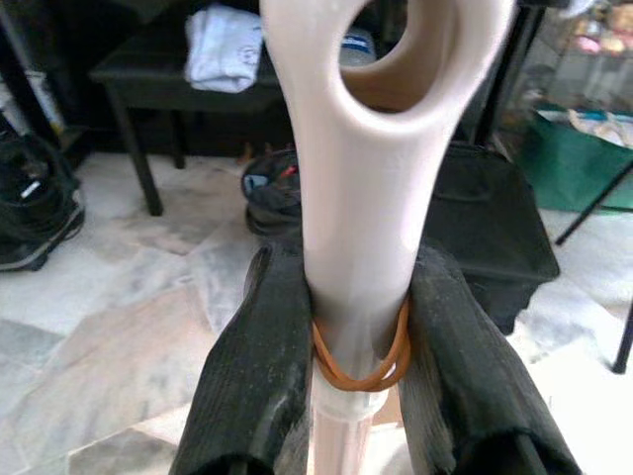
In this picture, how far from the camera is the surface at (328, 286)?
About 7.3 centimetres.
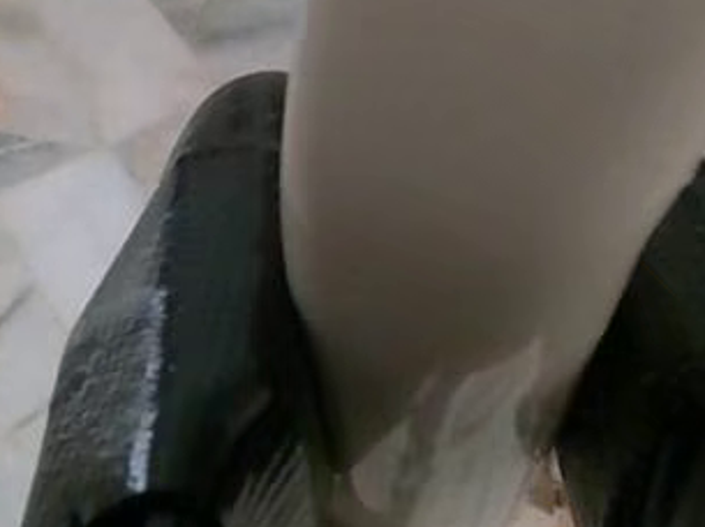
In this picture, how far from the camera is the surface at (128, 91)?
About 102.7 centimetres.
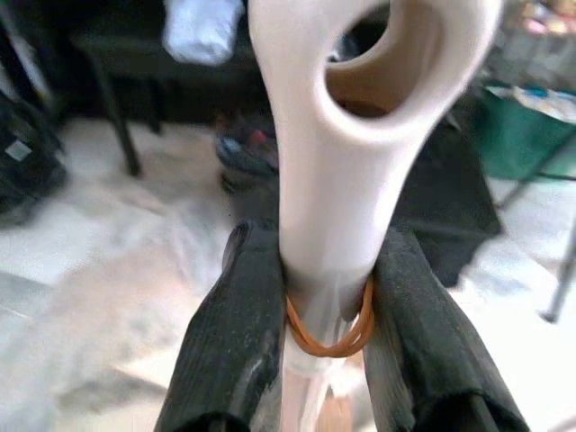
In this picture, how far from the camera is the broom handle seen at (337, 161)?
About 6.0 centimetres.
